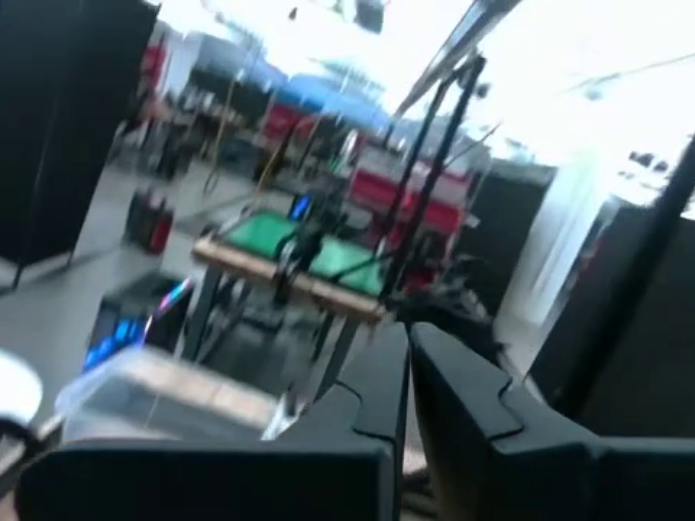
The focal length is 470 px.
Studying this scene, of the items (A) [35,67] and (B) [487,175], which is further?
(B) [487,175]

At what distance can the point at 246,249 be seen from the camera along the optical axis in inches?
80.23

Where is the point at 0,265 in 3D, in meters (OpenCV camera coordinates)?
(-2.109, 0.032, 2.937)

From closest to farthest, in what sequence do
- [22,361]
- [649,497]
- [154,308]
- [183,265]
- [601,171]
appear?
[649,497], [154,308], [22,361], [183,265], [601,171]

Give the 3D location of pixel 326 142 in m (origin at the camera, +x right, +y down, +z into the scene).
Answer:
(-0.223, -1.296, 5.188)

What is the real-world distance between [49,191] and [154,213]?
3.484 ft

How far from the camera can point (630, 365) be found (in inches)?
105.90

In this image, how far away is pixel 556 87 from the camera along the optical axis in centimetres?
477.3

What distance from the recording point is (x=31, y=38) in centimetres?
255.7

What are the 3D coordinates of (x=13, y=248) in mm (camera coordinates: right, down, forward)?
(-2006, -73, 2901)

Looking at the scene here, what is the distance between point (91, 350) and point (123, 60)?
6.384 feet

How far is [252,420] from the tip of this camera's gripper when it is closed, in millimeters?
861

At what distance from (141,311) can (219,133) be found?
13.580ft

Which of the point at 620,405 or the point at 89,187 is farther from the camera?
the point at 89,187

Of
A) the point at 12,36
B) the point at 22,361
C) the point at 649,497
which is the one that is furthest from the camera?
the point at 12,36

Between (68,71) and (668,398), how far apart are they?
371.0cm

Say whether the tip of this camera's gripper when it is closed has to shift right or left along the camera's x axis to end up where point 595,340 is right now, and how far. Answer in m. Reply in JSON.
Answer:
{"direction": "right", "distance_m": 0.392}

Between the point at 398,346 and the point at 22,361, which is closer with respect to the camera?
the point at 398,346

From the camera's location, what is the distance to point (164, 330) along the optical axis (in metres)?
2.034

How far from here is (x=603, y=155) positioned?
4617 mm

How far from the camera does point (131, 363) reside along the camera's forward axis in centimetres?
94.1

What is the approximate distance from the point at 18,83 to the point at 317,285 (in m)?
2.112

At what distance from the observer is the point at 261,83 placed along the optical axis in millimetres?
5368

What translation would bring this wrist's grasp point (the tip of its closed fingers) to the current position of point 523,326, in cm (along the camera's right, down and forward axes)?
(194.1, 71.2, 499.0)

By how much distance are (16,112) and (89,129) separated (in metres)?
0.381

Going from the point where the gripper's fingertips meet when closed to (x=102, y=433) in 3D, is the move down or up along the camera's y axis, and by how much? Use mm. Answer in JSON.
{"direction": "down", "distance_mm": 252}

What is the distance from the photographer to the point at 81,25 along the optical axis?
2.571 metres
